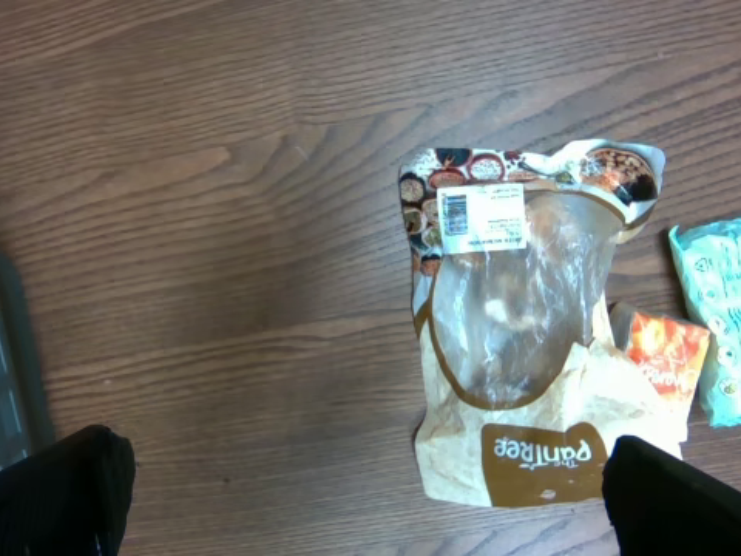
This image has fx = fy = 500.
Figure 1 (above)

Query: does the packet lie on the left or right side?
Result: right
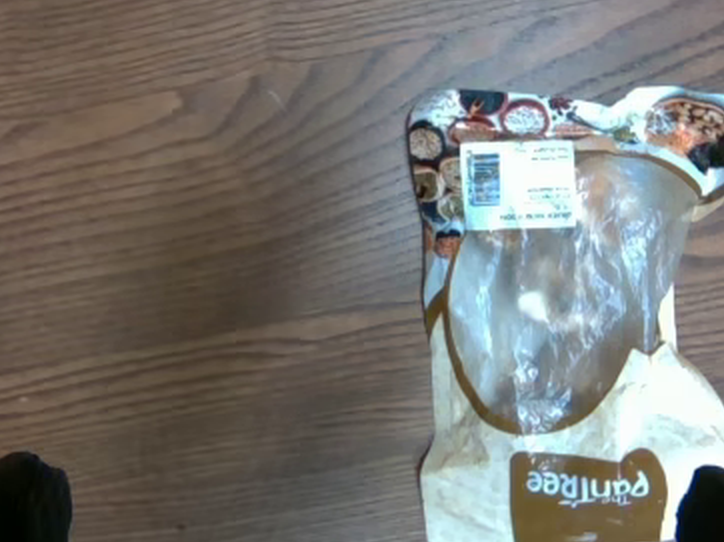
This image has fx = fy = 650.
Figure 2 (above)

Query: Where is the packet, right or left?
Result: right
